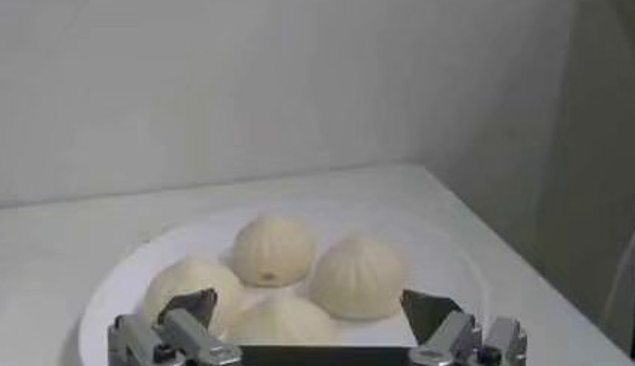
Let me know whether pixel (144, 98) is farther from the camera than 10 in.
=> Yes
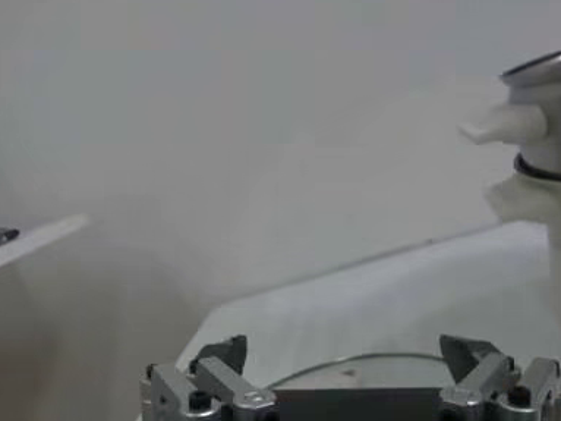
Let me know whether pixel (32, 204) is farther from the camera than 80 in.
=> No
